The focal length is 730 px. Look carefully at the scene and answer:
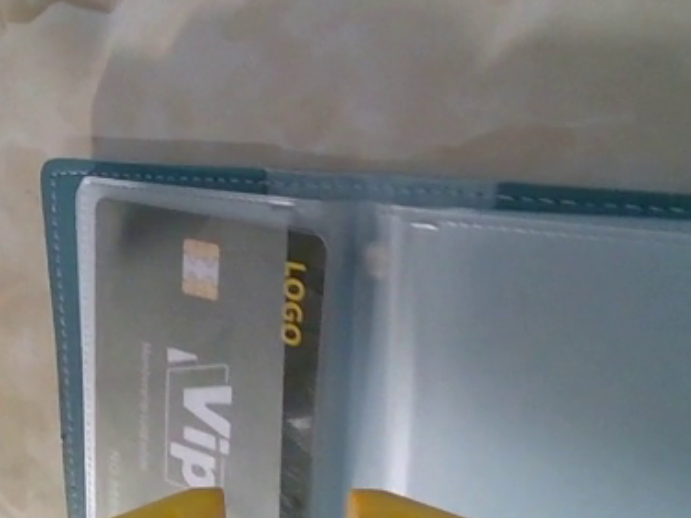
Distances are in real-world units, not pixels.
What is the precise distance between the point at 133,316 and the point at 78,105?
2.06 inches

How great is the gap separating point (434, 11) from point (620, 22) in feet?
0.095

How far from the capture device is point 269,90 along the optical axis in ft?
0.451

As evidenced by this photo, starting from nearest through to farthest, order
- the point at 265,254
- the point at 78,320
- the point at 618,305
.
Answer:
the point at 618,305 → the point at 265,254 → the point at 78,320

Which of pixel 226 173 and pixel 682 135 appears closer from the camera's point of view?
pixel 682 135

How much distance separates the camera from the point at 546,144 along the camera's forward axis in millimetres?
117

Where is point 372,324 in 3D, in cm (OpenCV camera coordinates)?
(0.4, 1.1, 12.5)

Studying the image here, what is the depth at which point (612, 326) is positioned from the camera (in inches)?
4.26

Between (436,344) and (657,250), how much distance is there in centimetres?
3.6

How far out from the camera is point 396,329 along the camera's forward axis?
0.403 ft

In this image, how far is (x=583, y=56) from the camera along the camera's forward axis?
11.3 cm

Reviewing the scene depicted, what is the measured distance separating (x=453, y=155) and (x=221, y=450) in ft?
0.237

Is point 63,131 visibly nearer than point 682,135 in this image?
No

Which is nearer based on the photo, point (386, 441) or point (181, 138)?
point (386, 441)

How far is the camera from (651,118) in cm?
11.0

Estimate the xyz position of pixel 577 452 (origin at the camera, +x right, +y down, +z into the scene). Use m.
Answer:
(0.035, 0.029, 0.113)

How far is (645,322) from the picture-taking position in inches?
4.19

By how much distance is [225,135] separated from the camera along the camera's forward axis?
0.143 m

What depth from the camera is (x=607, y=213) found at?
109 millimetres

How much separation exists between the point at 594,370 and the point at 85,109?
11.9 centimetres

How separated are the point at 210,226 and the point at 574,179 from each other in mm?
63

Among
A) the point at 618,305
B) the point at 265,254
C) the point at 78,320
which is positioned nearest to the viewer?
the point at 618,305

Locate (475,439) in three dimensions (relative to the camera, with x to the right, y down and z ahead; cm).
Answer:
(2.1, 2.9, 12.0)
